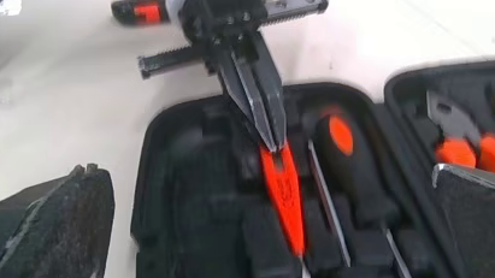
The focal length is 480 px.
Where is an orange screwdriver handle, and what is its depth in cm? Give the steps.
Pixel: (455, 151)
Endpoints: (436, 152), (473, 152)
Apparent size = 473 - 436 = 37 px
Real size ≈ 2.0 cm
Distance = focal length × real size / apparent size = 480 × 2.0 / 37 = 25.9 cm
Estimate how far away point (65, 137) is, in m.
0.333
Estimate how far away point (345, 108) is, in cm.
29.3
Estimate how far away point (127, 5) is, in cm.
44.4
